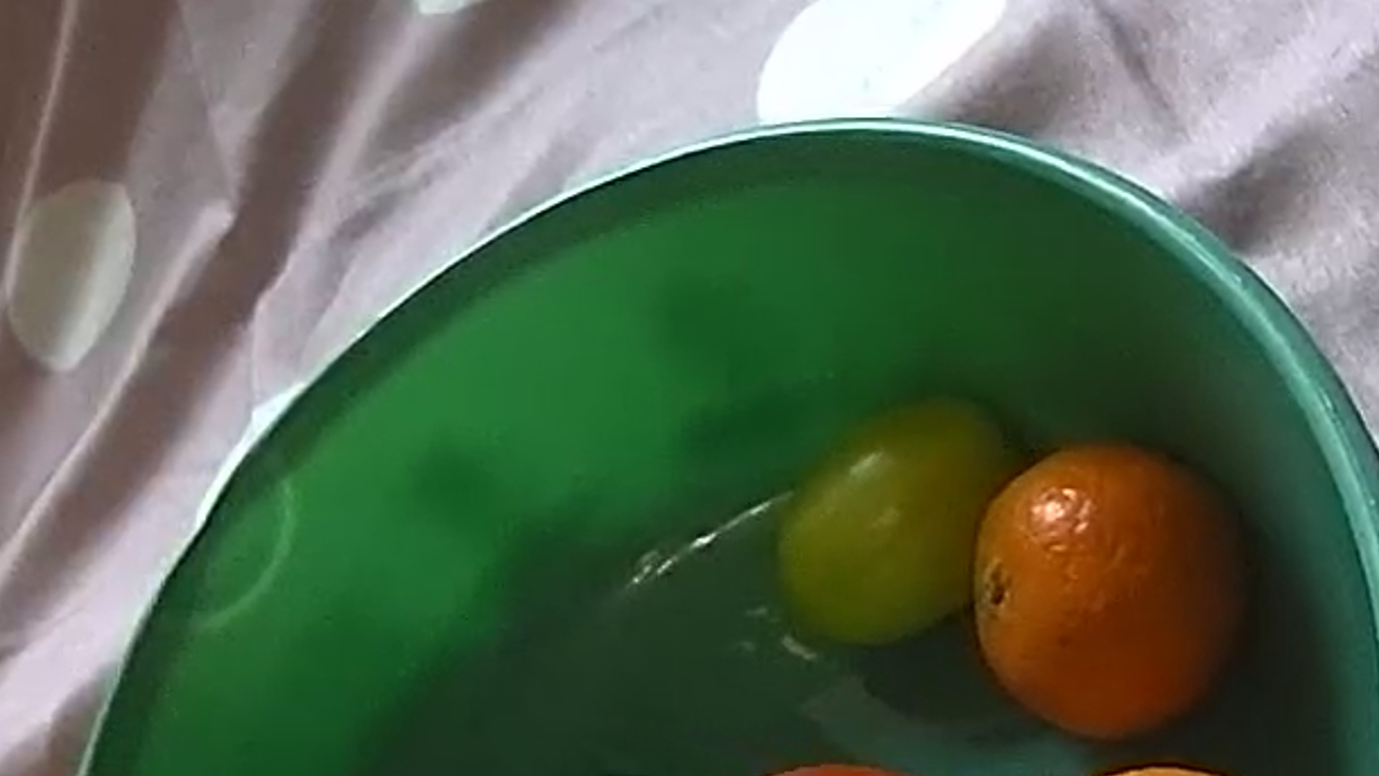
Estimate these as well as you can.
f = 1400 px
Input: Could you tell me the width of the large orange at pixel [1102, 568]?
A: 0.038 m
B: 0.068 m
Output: A
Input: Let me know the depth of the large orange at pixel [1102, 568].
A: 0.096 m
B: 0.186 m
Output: B
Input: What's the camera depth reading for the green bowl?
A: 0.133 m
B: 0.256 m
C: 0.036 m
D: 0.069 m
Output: B
